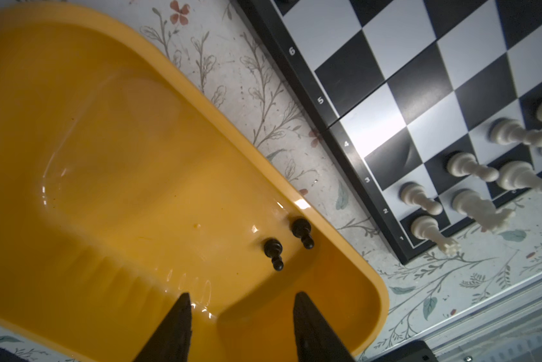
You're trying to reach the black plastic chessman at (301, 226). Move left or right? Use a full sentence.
The black plastic chessman at (301, 226) is positioned to the gripper's right.
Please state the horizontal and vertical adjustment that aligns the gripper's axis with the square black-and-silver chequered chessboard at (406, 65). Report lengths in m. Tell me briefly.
Move 0.099m right and 0.087m up.
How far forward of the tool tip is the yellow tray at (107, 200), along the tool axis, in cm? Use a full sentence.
To be level with the yellow tray at (107, 200), the gripper must still advance 8.1cm.
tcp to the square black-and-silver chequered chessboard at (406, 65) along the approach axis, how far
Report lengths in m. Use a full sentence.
The forward distance from the fingertips along the gripper's axis to the square black-and-silver chequered chessboard at (406, 65) is 0.081m.
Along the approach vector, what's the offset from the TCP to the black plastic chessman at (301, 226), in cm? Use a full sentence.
The gripper's remaining advance to be level with the black plastic chessman at (301, 226) is 7.8cm.
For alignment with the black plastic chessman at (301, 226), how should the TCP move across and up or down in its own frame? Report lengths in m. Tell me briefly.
It's 0.049m right and 0.021m down.
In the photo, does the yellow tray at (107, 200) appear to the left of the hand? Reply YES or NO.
YES
